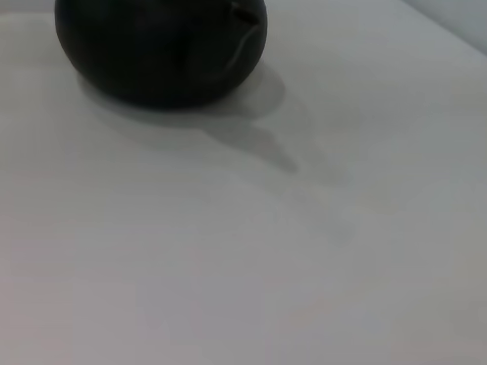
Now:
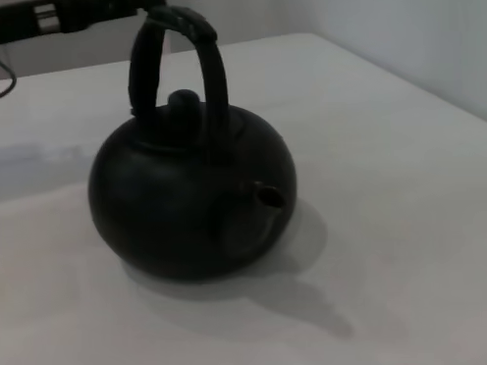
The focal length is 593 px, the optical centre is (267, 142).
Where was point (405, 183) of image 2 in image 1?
[365, 67]
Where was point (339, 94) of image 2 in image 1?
out of view
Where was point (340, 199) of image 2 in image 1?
[301, 69]
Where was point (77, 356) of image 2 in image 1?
[28, 149]
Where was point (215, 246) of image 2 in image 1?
[179, 71]
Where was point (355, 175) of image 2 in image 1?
[319, 53]
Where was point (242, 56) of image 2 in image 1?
out of view
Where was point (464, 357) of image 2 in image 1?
[395, 202]
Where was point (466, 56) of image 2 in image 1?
out of view
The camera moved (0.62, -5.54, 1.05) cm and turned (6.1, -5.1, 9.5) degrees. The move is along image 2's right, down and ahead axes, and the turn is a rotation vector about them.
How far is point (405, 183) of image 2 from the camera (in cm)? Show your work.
In image 1: (365, 67)
Lens distortion: small
With the camera's turn undone = (365, 67) rotated by (-6.1, 5.1, -9.5) degrees = (410, 110)
Parallax in y = 110 - 183 = -73 px
Pixels from centre = 110 - 142 = -32 px
Depth = (focal length * move down - pixels from centre * move ahead) / parallax = (593 * (-5.54) - (-32) * 1.05) / (-73) = (-3285.22 - (-33.6)) / (-73) = -3251.62 / (-73) = 44.5 cm
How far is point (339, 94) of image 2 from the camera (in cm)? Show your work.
In image 1: out of view, so can't triangulate
Estimated depth ≈ 60.6 cm
